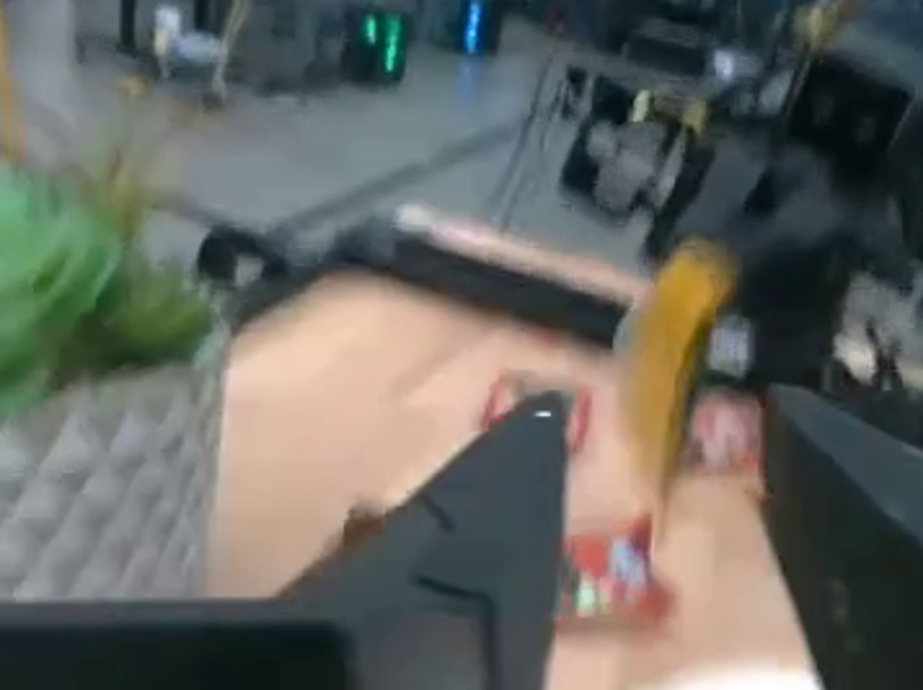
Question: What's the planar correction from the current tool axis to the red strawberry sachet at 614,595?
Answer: right by 0.6 cm; down by 22.8 cm

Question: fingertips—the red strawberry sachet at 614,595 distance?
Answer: around 31.8 cm

